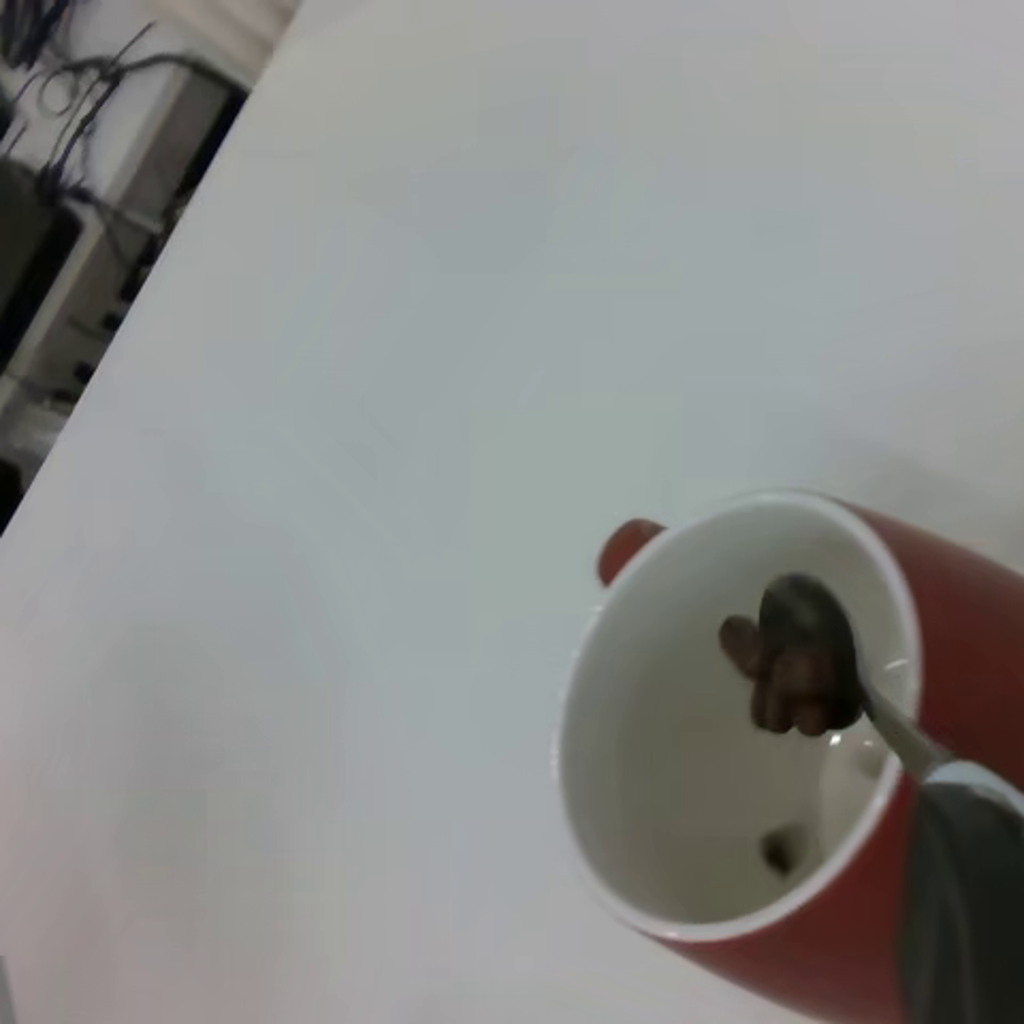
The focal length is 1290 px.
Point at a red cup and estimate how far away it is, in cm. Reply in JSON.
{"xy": [677, 790], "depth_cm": 24.5}
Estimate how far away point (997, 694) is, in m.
0.203
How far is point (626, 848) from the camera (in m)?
0.230
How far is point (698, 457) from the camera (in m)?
0.374
